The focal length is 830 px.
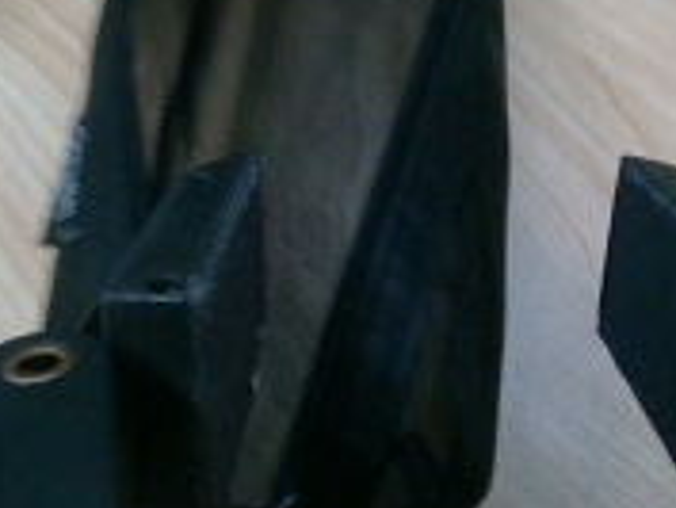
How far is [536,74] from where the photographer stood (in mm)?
225

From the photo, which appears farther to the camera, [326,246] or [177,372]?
[326,246]

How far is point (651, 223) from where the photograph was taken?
0.301 feet

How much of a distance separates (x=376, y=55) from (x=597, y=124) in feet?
0.205

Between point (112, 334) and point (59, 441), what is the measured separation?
0.041 ft

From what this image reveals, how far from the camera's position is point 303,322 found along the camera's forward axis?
0.627ft

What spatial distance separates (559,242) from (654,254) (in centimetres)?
10.8

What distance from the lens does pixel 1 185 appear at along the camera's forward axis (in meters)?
0.215

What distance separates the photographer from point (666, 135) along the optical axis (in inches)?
8.35

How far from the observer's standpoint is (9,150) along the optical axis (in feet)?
0.723

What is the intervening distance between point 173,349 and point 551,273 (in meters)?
0.136

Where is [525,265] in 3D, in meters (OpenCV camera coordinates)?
(0.044, 0.002, 0.195)

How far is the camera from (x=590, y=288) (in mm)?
191

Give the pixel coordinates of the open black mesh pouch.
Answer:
[387, 112]

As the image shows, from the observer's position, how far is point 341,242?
20.1 cm

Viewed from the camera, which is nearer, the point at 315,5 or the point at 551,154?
the point at 551,154

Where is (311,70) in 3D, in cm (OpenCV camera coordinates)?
(-0.7, -5.1, 22.5)

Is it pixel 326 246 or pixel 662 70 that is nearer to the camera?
pixel 326 246
